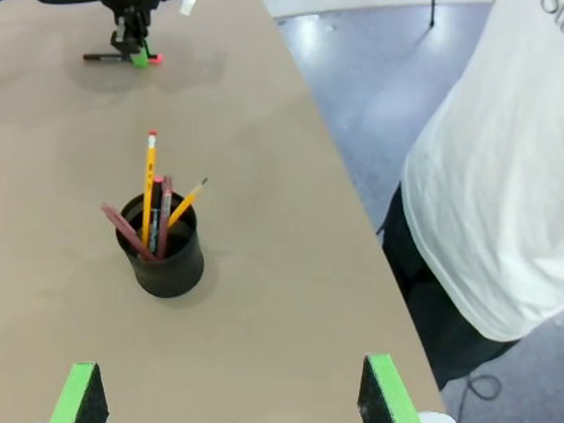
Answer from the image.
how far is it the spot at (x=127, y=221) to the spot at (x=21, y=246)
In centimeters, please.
20.3
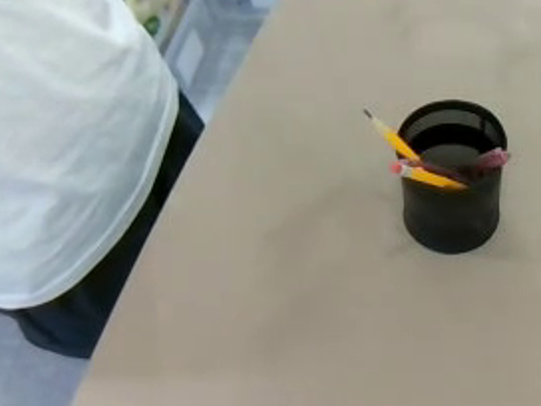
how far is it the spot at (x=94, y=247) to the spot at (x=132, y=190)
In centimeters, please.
7.7
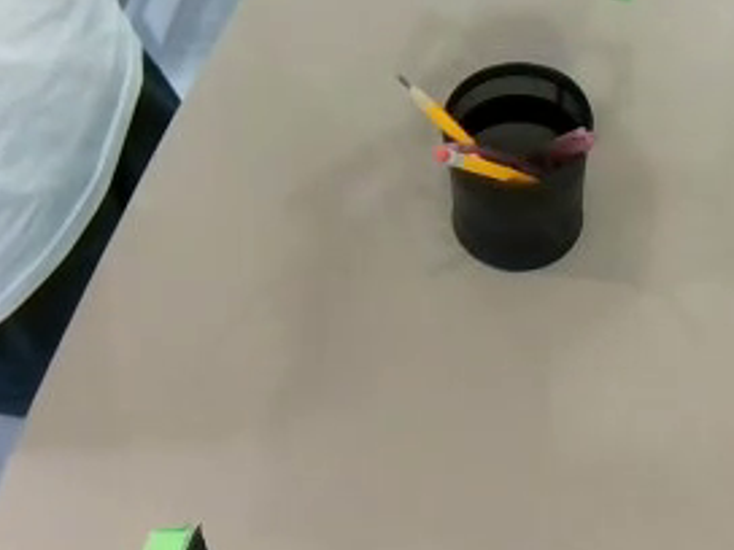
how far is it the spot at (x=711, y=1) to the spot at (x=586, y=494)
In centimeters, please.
38.0
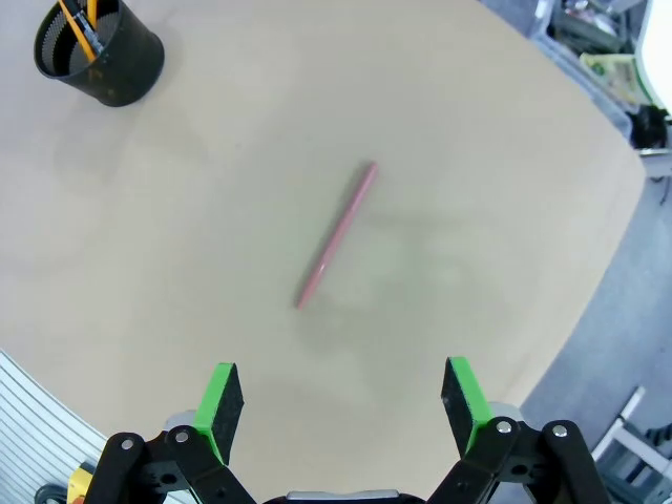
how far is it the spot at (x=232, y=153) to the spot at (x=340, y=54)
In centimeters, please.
13.0
